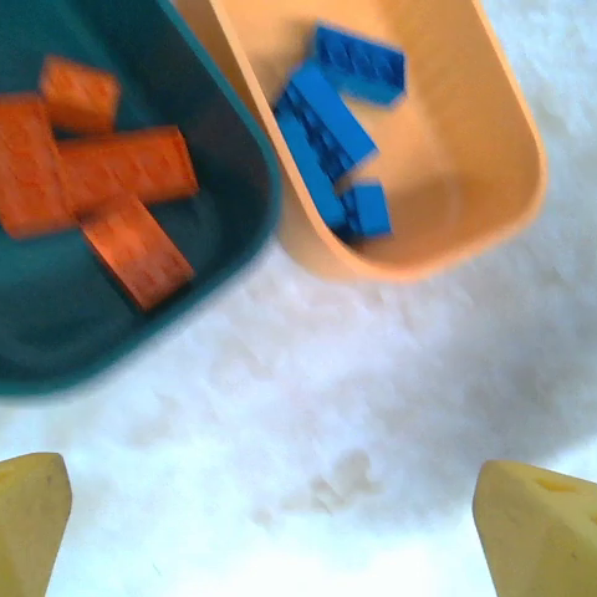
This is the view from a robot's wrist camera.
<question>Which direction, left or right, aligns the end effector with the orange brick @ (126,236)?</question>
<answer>Left</answer>
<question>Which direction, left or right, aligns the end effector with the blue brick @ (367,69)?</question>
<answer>Right</answer>
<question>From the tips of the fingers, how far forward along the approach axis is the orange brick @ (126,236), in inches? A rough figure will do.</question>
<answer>~6 in</answer>
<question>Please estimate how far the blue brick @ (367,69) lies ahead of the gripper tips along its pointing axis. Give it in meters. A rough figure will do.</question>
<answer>~0.27 m</answer>
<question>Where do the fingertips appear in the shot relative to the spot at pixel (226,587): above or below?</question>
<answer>Above</answer>
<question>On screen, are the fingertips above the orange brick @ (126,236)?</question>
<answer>No</answer>
